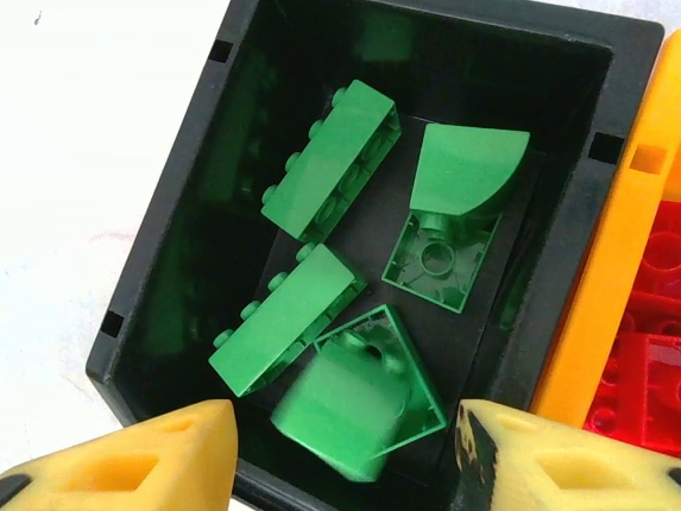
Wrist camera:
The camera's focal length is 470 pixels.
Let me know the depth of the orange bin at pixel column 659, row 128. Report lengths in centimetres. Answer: 11 centimetres.
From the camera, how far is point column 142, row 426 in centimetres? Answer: 8 centimetres.
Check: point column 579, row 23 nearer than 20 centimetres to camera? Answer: Yep.
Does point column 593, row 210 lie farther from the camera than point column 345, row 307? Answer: Nope.
